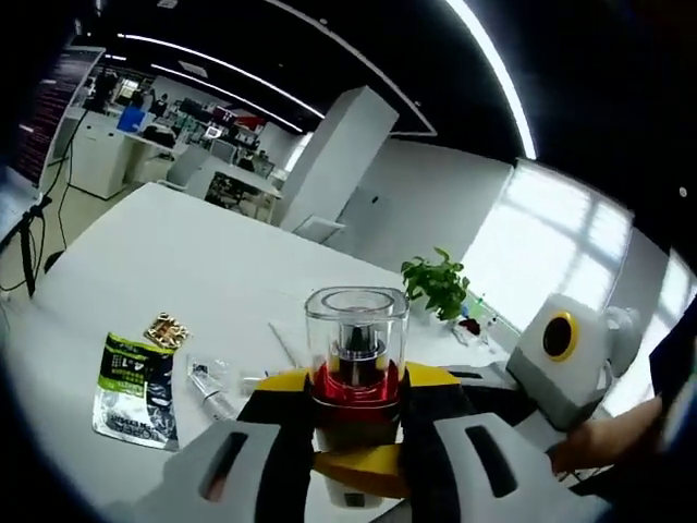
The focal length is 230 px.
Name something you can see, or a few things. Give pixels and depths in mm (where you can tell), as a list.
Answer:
- potted plant [439, 283]: 1009 mm
- white table [185, 262]: 458 mm
- skincare bottle [354, 321]
- clear plastic packet [212, 388]

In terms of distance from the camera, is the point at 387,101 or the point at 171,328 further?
the point at 387,101

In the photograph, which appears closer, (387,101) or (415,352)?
(415,352)

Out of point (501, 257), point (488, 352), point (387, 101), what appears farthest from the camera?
point (387, 101)

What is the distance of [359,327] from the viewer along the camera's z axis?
0.256ft

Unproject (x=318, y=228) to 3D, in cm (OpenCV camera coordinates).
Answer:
(-21.9, -20.4, 141.8)

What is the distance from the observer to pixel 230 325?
0.389 meters

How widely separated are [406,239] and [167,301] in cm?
301.9

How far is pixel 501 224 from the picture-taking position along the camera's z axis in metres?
2.289

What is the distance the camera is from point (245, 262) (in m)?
0.647

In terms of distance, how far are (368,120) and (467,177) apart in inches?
61.22

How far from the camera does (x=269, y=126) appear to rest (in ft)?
16.897

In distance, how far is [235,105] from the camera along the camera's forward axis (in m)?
4.586

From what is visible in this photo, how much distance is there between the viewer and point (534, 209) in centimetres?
201.1

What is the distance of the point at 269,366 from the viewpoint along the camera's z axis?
358 mm

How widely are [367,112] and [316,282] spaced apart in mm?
2826

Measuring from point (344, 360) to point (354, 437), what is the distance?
0.038 m

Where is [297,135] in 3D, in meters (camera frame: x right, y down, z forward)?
(-1.501, -3.367, 5.420)
